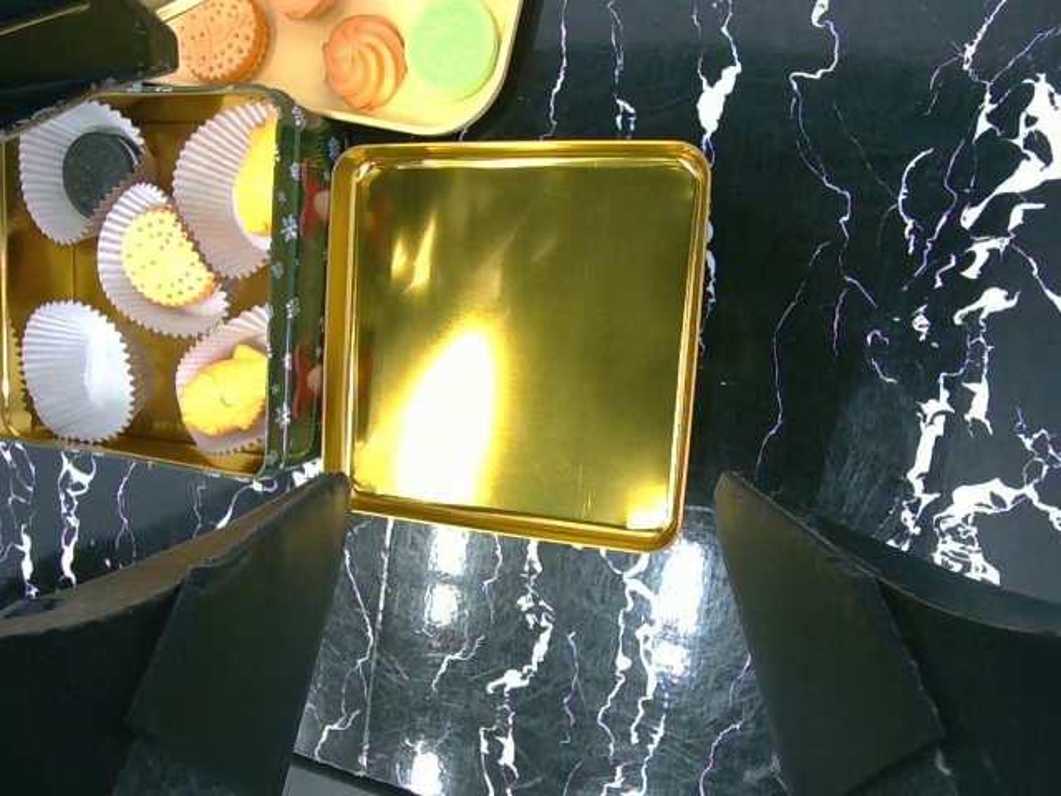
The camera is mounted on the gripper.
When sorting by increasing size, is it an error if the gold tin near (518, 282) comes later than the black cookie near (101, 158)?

no

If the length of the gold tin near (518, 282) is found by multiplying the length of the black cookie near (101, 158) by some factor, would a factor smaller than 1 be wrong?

yes

